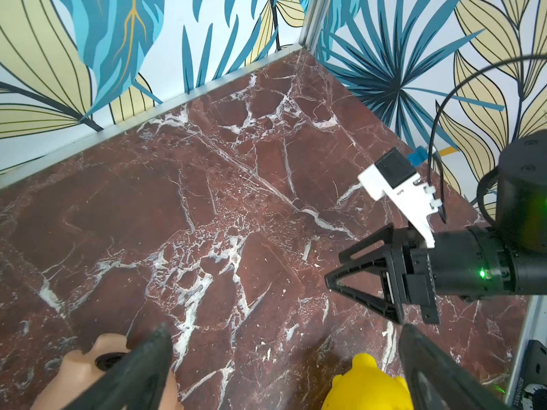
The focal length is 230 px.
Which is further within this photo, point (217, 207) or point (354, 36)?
point (354, 36)

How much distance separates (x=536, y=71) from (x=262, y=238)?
522 millimetres

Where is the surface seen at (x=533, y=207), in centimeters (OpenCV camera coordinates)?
(17.1, 0.2, 14.3)

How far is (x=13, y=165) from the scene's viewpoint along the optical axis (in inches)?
13.90

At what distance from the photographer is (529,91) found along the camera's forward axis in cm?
37.6

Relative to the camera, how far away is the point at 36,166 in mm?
351

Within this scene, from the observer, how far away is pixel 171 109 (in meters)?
0.430

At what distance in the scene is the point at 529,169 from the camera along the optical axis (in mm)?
145

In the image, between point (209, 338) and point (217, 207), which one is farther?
point (217, 207)

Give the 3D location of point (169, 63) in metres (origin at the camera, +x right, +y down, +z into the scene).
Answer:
(-0.183, -0.234, 0.415)

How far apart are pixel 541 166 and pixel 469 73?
1.336 feet

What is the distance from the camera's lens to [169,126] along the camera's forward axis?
0.415 meters

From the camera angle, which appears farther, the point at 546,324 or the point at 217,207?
the point at 546,324

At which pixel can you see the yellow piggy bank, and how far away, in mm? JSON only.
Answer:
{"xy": [369, 387], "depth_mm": 236}

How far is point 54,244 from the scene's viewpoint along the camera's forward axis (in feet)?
1.023

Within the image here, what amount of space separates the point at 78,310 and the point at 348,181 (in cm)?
44.6

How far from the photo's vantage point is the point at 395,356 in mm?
336

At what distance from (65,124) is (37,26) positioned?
4.91 inches
